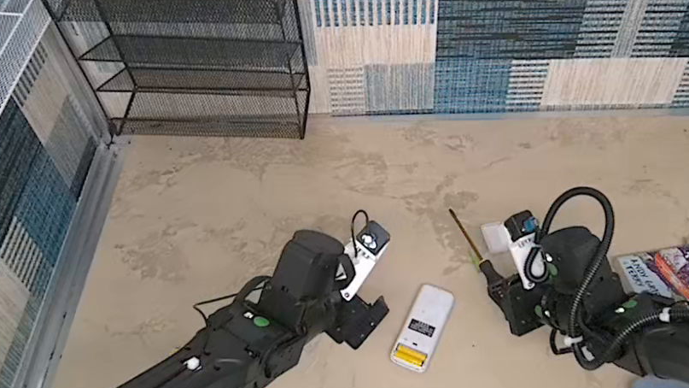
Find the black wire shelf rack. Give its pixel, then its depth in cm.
(171, 39), 113.0 cm
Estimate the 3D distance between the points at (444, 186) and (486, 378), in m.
0.35
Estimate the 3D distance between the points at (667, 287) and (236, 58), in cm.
81.2
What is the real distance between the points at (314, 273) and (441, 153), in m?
0.57
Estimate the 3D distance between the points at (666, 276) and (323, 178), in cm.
58.3
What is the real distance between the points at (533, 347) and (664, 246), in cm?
28.7
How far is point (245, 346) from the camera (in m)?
0.59
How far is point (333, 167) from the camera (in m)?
1.17
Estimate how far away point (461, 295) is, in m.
0.99
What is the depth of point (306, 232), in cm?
69.8
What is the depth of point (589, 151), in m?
1.19
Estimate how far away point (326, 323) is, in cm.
73.3
